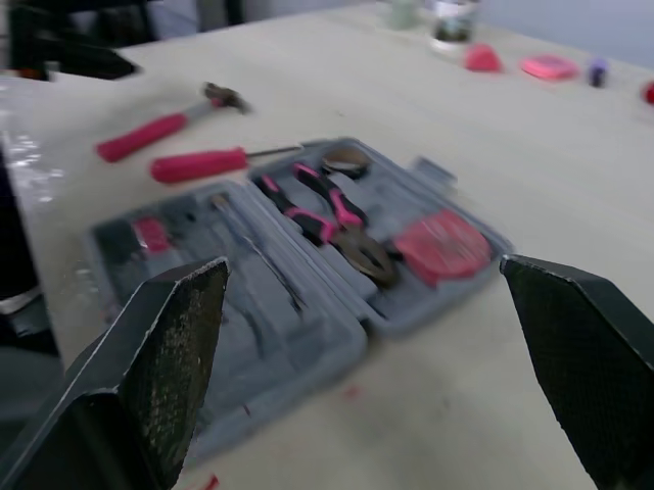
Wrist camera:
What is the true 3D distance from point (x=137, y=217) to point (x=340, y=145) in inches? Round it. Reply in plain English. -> About 7 inches apart.
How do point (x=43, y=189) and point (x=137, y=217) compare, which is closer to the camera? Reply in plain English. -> Point (x=137, y=217), I think.
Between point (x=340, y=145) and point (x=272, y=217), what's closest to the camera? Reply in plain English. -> Going with point (x=272, y=217).
